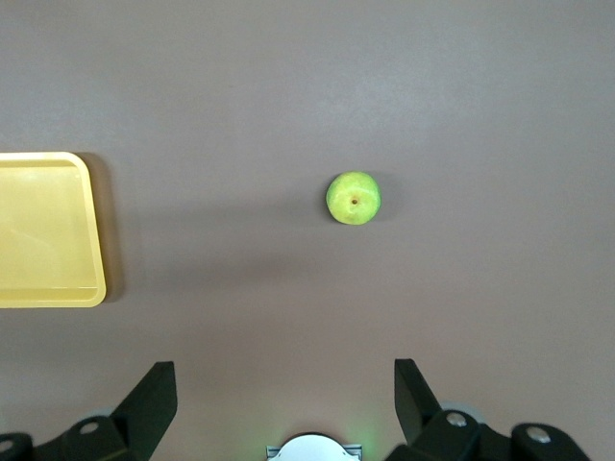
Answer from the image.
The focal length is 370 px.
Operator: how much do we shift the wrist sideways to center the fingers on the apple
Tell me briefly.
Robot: That's 78 millimeters right.
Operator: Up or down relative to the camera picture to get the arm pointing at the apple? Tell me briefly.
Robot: Move the hand up.
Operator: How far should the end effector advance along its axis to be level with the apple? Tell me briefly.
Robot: 389 millimeters more.
